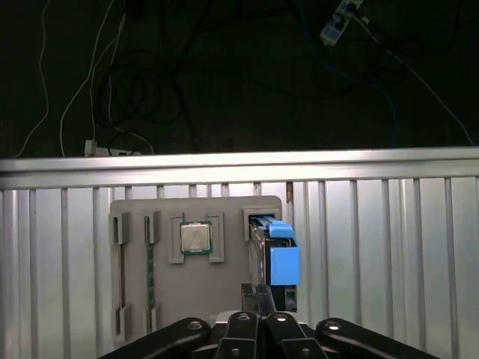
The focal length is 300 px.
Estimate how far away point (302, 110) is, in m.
1.214
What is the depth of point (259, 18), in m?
1.211
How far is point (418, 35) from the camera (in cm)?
121.8
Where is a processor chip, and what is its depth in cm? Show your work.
Location: (195, 232)
Opposite edges: (196, 222), (196, 253)
Apparent size = 253 - 222 = 31 px
Real size ~ 3.7 cm
Depth = focal length * real size / apparent size = 300 * 3.7 / 31 = 35.8 cm
